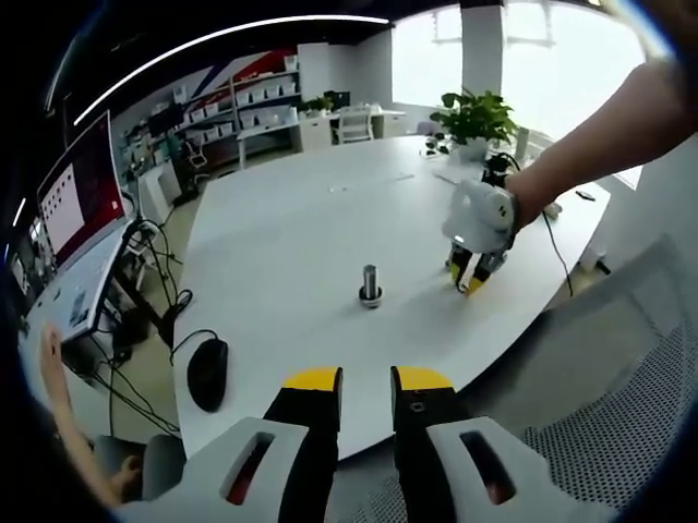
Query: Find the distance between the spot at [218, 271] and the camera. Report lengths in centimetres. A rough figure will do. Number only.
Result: 42
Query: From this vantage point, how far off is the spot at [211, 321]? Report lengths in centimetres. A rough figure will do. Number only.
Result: 33
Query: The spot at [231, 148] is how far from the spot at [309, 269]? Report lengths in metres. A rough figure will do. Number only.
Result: 5.34
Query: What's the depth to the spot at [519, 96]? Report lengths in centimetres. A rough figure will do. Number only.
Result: 165
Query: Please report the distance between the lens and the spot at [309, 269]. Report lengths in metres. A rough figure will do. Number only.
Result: 0.42
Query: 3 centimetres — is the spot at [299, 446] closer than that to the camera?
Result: no
